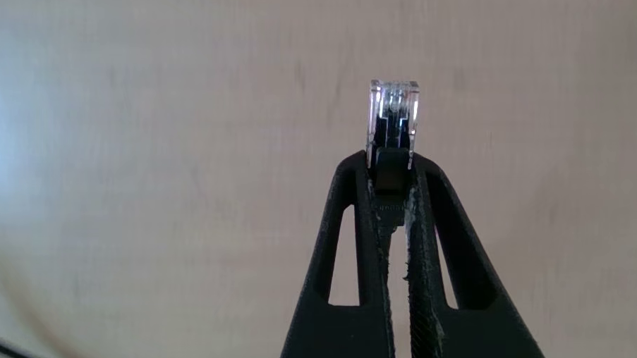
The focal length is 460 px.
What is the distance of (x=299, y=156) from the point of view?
20.0 cm

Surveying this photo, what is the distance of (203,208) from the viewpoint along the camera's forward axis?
210 mm

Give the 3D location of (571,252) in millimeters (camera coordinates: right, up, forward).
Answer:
(121, -35, 210)

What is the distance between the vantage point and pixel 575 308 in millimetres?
220

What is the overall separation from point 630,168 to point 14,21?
26.6cm

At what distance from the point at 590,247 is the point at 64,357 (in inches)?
10.69

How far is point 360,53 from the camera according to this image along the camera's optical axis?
0.184m

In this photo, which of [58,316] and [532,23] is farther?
[58,316]

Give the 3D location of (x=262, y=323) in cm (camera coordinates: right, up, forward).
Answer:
(-2.8, -7.3, 23.2)

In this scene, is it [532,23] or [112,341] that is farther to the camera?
[112,341]

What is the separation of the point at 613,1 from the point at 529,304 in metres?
0.141

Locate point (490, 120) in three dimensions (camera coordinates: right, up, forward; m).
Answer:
(0.073, 0.025, 0.191)

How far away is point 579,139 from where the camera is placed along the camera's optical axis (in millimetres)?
191

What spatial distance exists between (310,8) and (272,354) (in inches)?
6.66

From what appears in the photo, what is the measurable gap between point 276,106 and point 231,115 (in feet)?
0.064

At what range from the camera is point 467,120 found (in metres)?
0.191

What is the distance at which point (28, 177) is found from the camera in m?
0.210

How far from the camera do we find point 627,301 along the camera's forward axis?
0.218 m

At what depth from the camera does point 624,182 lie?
0.646 feet

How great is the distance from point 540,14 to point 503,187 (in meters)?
0.073
